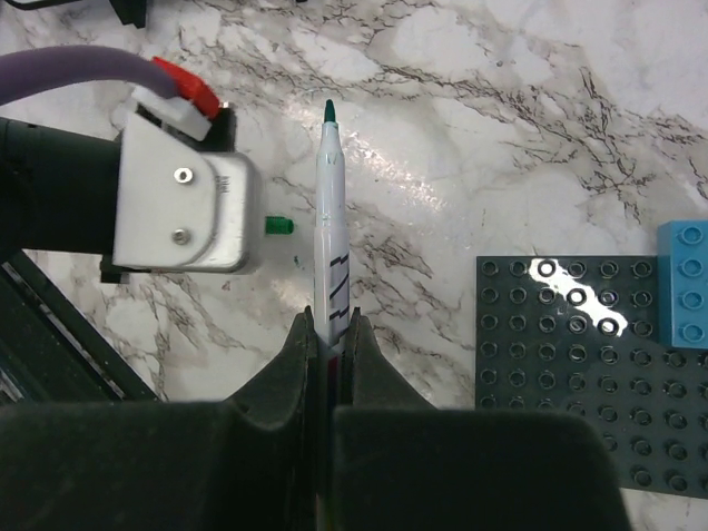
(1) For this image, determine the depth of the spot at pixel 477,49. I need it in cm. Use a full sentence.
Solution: The distance from the camera to the spot at pixel 477,49 is 28.1 cm.
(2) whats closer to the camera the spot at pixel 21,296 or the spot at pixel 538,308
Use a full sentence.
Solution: For the spot at pixel 21,296 versus the spot at pixel 538,308, closer to the camera is the spot at pixel 538,308.
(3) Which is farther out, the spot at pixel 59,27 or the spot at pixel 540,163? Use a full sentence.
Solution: In this photo, of the spot at pixel 59,27 and the spot at pixel 540,163, the more distant one is the spot at pixel 59,27.
